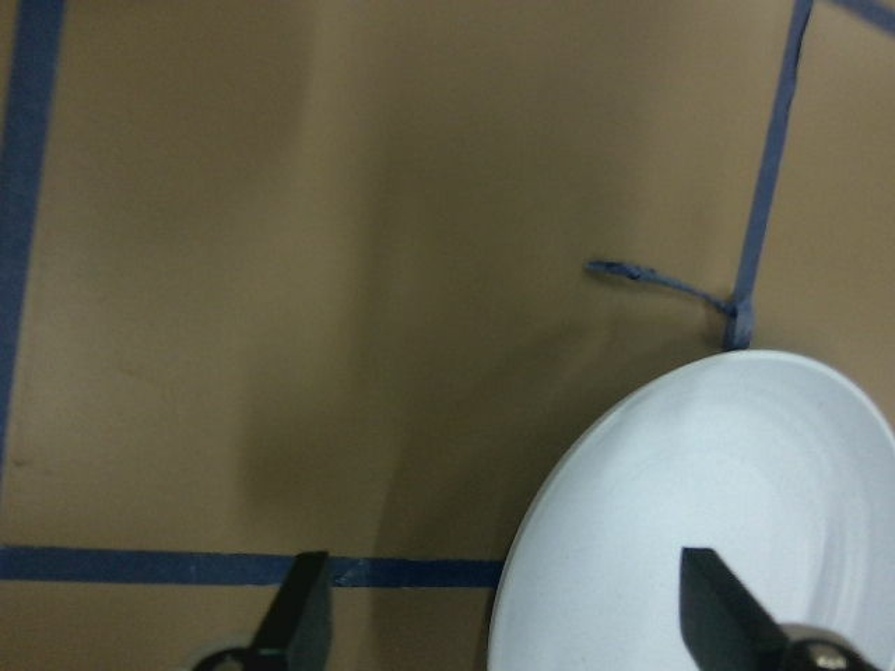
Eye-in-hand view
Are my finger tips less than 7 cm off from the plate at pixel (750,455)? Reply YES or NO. NO
